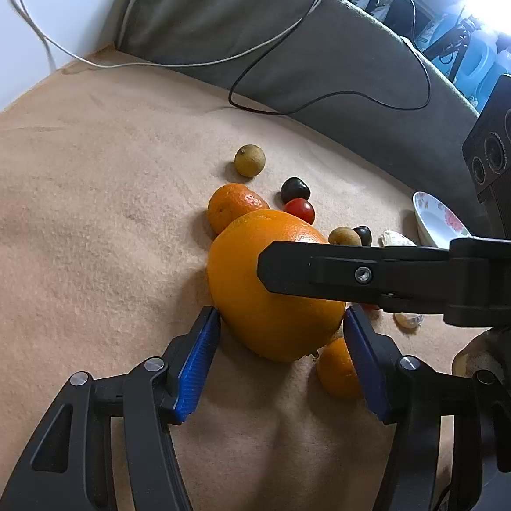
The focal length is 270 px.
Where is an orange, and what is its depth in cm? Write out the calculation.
Position in the image: (232, 200)
Edge pixels: (207, 216), (254, 192)
Size in pixels = √((254 − 207)² + (216 − 192)²) = 53 px
Real size ≈ 3.2 cm
Distance = focal length × real size / size in pixels = 270 × 3.2 / 53 = 16.3 cm
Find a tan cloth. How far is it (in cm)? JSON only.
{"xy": [73, 240], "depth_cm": 11.1}
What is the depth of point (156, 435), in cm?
4.6
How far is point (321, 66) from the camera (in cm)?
29.8
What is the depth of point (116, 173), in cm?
15.2
